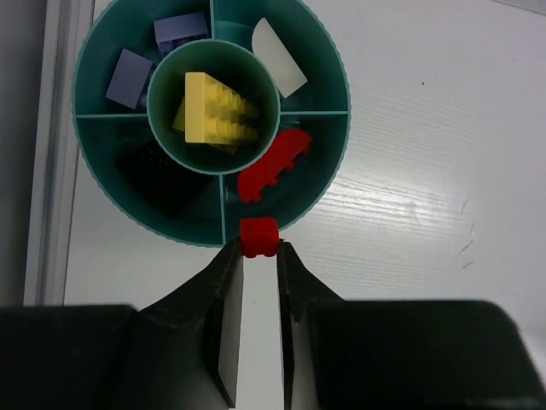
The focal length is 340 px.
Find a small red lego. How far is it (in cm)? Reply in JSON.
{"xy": [293, 143], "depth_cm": 22.1}
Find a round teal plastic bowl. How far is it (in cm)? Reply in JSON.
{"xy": [108, 128], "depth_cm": 20.1}
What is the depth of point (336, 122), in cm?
19.9
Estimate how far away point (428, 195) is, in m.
0.30
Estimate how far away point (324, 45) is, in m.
0.19
